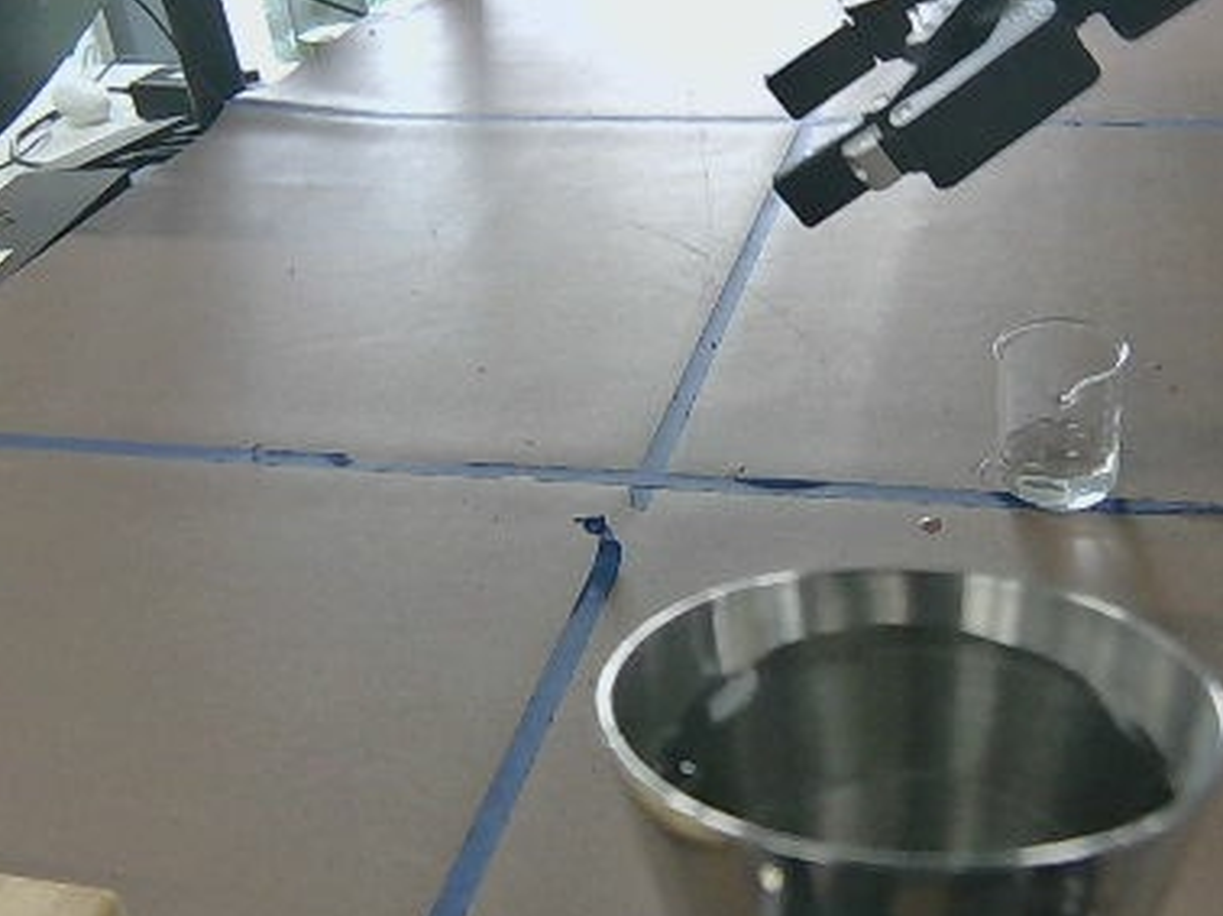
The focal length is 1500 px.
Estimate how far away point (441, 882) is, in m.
0.438
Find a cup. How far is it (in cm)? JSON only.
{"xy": [1056, 464], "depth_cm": 58.0}
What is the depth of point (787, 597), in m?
0.256
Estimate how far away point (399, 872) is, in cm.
44.3
